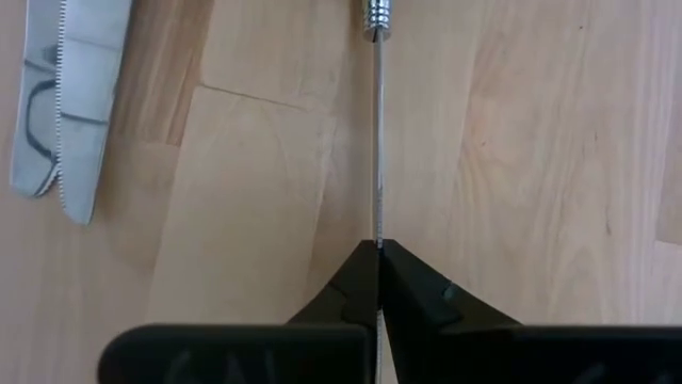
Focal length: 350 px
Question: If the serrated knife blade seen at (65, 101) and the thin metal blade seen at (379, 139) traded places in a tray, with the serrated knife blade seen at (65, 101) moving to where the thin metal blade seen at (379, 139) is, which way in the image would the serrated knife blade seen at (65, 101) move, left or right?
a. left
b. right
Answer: b. right

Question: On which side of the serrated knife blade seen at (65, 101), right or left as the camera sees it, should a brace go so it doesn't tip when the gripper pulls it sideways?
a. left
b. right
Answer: b. right

